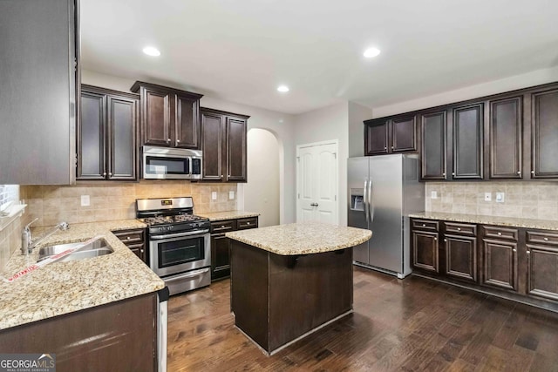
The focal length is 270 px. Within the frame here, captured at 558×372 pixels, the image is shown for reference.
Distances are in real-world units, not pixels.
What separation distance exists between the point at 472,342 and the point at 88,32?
437cm

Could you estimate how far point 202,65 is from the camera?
3.19m

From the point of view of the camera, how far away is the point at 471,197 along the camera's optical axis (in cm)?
401

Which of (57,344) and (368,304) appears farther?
(368,304)

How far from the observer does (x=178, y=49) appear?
2.79m

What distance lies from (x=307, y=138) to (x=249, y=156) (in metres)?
1.64

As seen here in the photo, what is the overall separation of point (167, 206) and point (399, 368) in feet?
10.5

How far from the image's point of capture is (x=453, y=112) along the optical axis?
12.6 ft

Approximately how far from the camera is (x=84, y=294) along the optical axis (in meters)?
1.22

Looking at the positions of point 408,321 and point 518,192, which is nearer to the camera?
point 408,321

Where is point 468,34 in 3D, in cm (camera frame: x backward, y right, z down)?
(-253, 175, -140)

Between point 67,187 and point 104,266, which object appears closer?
point 104,266

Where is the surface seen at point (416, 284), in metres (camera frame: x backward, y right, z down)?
(-3.77, 1.89, 1.35)

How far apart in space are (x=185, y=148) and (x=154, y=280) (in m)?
2.61

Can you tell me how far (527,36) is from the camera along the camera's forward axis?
2.56 metres

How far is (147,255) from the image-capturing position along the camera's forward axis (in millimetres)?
3223

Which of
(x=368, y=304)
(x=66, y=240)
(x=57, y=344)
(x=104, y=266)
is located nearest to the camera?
(x=57, y=344)

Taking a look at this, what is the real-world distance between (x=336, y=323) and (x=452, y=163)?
2.78 m

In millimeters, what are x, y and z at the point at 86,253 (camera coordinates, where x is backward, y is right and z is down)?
(-2209, -1550, 548)

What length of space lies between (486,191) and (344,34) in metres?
3.05

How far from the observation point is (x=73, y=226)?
3143 mm

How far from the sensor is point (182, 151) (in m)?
3.69

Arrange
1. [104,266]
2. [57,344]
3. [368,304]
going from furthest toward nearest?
[368,304] > [104,266] > [57,344]
